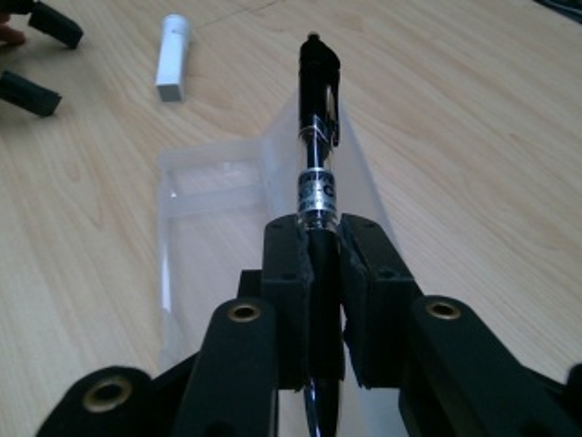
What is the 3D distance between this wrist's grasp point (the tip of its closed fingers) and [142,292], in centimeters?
16.0

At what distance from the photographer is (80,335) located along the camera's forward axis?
22.0 centimetres

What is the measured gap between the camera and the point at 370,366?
0.076 meters

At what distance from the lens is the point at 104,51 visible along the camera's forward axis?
0.365m

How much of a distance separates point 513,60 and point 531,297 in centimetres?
23.7

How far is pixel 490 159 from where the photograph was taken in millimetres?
296

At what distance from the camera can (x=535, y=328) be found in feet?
0.741

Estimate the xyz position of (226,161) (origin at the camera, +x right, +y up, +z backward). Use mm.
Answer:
(-48, 42, -291)

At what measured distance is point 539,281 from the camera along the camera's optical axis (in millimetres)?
242

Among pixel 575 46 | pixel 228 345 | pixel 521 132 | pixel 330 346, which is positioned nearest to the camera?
pixel 228 345

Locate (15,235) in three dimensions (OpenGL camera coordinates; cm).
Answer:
(-18.0, -1.1, -25.4)

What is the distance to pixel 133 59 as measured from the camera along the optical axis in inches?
14.14

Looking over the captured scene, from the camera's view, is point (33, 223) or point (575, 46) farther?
point (575, 46)

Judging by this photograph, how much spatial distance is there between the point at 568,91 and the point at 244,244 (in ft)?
1.007

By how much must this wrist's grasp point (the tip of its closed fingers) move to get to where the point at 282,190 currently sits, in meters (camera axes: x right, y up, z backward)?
(-0.013, 0.026, -0.157)

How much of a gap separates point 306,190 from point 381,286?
34mm

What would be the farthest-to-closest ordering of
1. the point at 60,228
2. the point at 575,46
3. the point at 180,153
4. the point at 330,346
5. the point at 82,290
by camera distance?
the point at 575,46
the point at 180,153
the point at 60,228
the point at 82,290
the point at 330,346

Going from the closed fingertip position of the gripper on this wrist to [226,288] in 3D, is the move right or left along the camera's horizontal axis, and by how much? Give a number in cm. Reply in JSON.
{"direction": "left", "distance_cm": 4.6}

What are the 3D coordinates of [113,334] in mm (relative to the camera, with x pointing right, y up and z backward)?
(-100, -65, -221)

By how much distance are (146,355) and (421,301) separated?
0.187 meters

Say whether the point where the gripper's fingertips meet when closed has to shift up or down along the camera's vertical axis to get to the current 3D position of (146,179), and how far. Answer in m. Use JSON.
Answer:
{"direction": "up", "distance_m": 0.035}

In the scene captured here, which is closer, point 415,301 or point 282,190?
point 415,301

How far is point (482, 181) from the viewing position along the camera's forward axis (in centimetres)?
28.4

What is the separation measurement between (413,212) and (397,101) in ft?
0.366

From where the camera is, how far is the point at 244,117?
317 millimetres

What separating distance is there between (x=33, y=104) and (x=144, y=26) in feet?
0.485

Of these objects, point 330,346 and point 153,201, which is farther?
point 153,201
